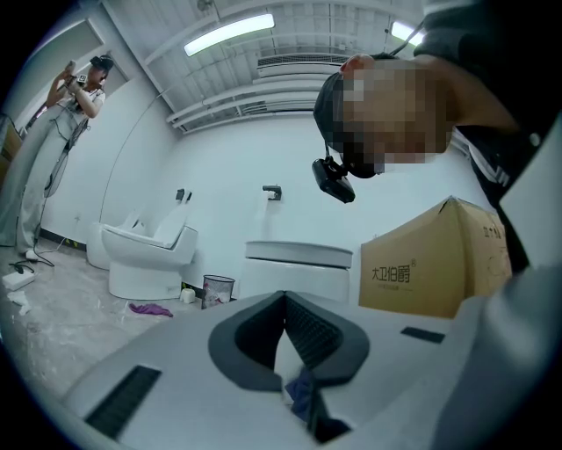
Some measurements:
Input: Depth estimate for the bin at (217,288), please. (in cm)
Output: 77.6 cm, roughly.
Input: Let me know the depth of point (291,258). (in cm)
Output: Estimated at 25.7 cm.
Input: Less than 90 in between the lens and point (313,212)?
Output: yes
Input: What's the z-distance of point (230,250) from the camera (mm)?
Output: Close to 1135 mm.
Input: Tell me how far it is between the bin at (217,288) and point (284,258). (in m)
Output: Close to 0.758 m.
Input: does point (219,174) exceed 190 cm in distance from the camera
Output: no
